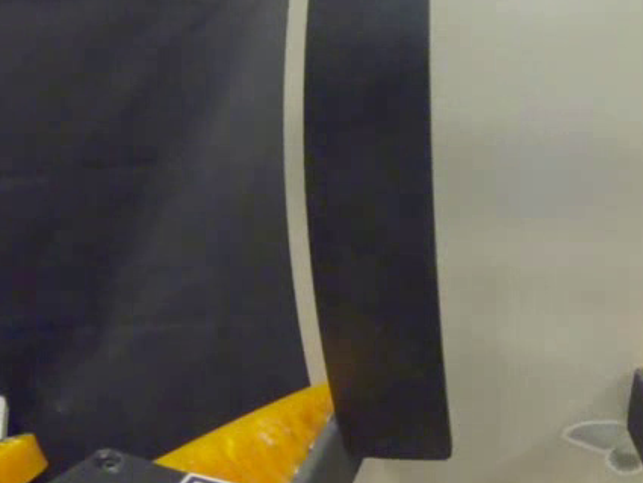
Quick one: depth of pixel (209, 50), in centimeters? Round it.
About 80 centimeters
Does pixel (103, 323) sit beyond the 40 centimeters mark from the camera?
Yes
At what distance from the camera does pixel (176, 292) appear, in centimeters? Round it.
About 77 centimeters
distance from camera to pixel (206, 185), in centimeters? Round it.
About 79 centimeters
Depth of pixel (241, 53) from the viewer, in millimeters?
About 813 millimeters
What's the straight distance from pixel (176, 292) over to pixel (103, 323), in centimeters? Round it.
About 15 centimeters
